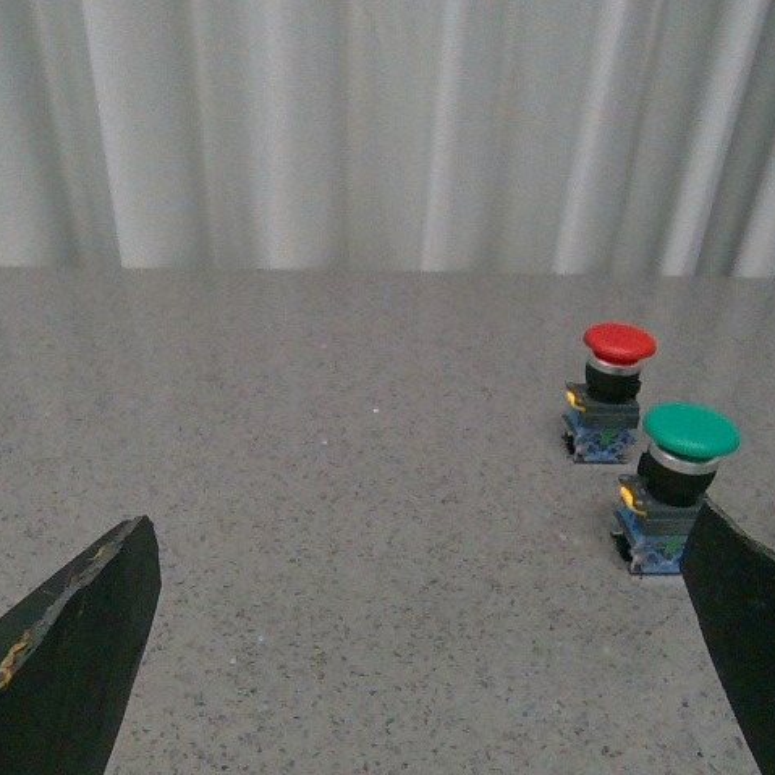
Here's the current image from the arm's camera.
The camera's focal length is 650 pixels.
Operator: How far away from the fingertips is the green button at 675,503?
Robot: approximately 23.0 cm
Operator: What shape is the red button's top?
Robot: Round, like a mushroom cap
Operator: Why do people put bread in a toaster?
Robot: They do it to make the bread warm, brown and crisp.
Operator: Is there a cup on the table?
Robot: No, there is no cup on the table.
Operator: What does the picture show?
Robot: Two push buttons, one red and one green, stand on a speckled grey surface in front of a pale curtain, with dark gripper fingers at the lower edges.
